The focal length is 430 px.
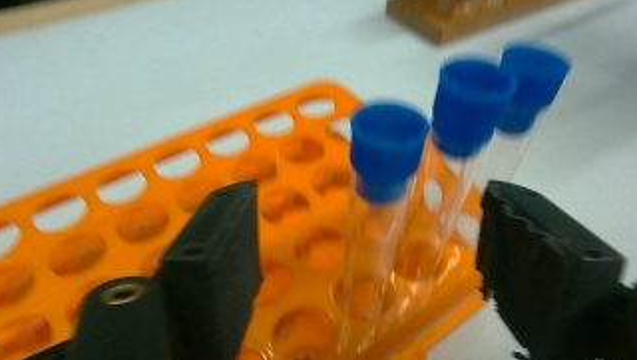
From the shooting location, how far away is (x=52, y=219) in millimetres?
187

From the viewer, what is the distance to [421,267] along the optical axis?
0.449 feet

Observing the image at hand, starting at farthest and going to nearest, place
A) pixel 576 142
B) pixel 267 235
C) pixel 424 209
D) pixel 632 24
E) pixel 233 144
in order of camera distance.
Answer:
1. pixel 632 24
2. pixel 576 142
3. pixel 233 144
4. pixel 267 235
5. pixel 424 209

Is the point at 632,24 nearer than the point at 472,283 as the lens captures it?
No

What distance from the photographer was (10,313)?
129 mm

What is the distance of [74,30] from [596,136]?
15.37 inches

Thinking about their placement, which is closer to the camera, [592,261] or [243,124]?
[592,261]

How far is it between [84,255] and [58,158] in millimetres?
131

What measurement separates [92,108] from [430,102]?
8.66 inches

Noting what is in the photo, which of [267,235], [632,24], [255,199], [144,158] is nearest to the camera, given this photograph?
[255,199]

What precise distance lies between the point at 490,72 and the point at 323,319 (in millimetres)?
82

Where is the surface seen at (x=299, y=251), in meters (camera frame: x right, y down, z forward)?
(-0.006, 0.024, 0.145)

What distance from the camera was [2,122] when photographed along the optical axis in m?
0.27

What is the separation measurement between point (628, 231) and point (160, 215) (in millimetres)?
218

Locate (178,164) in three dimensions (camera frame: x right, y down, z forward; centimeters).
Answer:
(-6.5, -0.7, 20.3)

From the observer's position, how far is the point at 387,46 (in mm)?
338

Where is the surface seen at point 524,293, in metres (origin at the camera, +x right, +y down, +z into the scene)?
(0.040, 0.022, 0.082)

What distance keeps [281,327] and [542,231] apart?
7.9 cm

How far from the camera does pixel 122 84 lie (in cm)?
30.3

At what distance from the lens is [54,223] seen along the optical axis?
0.19m

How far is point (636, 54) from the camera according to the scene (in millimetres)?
328

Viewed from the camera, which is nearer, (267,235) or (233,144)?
(267,235)

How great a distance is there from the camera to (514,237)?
85 mm
